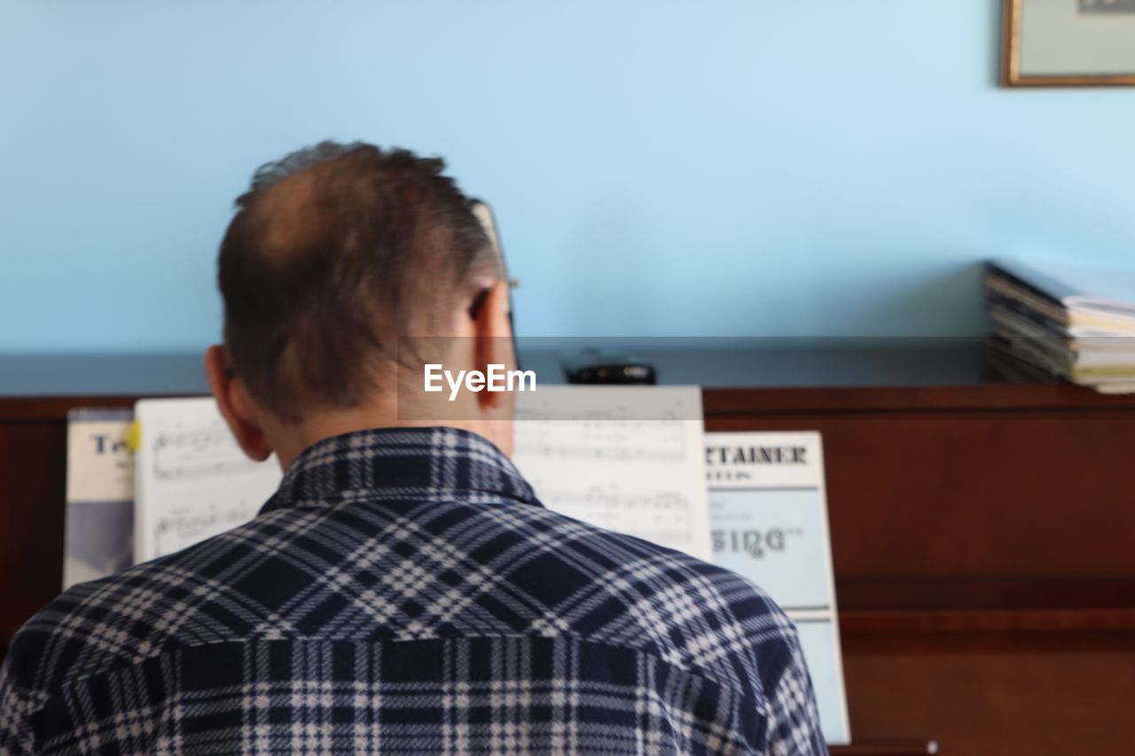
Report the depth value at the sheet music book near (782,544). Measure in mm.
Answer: 1638
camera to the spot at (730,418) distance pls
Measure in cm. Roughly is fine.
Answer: 166
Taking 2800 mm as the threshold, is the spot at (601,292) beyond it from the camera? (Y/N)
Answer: N
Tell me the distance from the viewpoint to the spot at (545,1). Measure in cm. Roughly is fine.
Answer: 185
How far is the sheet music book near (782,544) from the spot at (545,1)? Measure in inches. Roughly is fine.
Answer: 25
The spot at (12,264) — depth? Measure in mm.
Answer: 1907
